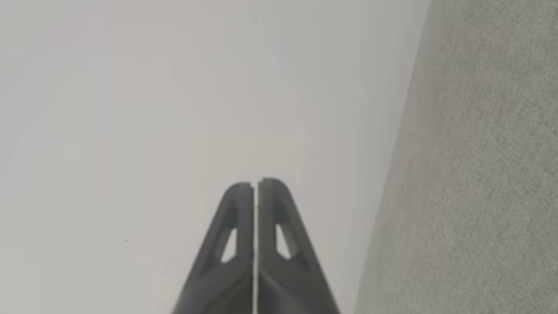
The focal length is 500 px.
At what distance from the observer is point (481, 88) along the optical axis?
0.283m

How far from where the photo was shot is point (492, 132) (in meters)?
0.269

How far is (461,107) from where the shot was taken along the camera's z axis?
0.307 meters

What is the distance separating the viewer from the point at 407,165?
411 millimetres
